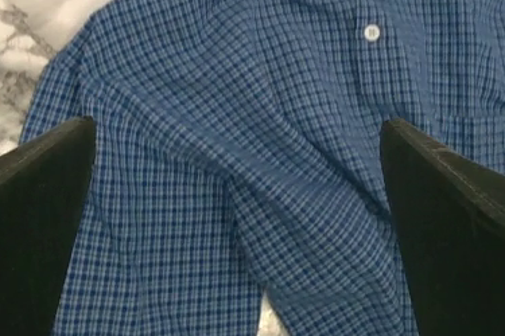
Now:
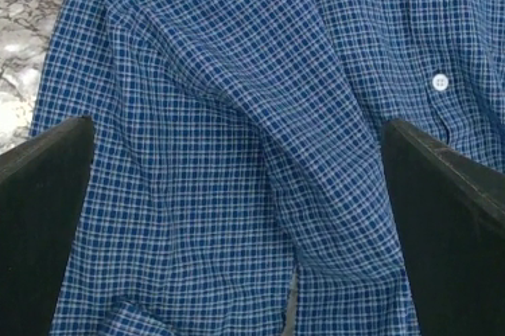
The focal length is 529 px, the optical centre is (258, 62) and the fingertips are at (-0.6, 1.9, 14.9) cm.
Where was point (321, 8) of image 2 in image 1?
[280, 76]
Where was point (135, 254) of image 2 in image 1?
[105, 317]
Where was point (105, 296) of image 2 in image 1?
out of view
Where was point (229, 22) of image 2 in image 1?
[191, 91]
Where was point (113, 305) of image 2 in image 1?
out of view
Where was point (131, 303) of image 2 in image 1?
out of view
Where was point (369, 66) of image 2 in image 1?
[328, 126]
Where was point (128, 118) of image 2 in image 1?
[100, 185]
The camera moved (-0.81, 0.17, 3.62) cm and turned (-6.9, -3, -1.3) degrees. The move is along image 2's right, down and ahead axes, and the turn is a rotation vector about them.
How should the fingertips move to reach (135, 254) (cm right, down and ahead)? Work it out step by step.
Match in image 1: (105, 317)
Lens distortion: small
Corrected for the turn = (105, 317) rotated by (6.9, 3, 1.3) degrees = (136, 237)
Parallax in y = 237 - 254 = -17 px
Pixels from centre = 237 - 62 = 175 px
Depth = (focal length · move down - pixels from centre · move ahead) / parallax = (529 · 0.17 - 175 · 3.62) / (-17) = (89.93 - 633.5) / (-17) = -543.57 / (-17) = 32.0 cm
Right of the camera = (x - centre x) · depth / focal length = (135 - 258) · 32.0 / 529 = -7.4 cm
Down from the camera = (y - centre y) · depth / focal length = (254 - 62) · 32.0 / 529 = 11.6 cm
Offset = (right, down, depth) - fingertips = (-7.4, 11.6, 32.0) - (-0.6, 1.9, 14.9) = (-6.8, 9.7, 17.1) cm
Between the fingers? no
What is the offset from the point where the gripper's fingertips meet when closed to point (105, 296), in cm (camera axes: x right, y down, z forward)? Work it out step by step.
Match in image 1: out of view, so can't triangulate
Depth by eye ≈ 31.7 cm
Right of the camera ≈ -9.2 cm
Down from the camera ≈ 14.2 cm
Offset = (right, down, depth) - fingertips = (-9.2, 14.2, 31.7) - (-0.6, 1.9, 14.9) = (-8.6, 12.3, 16.8) cm
Between the fingers? no
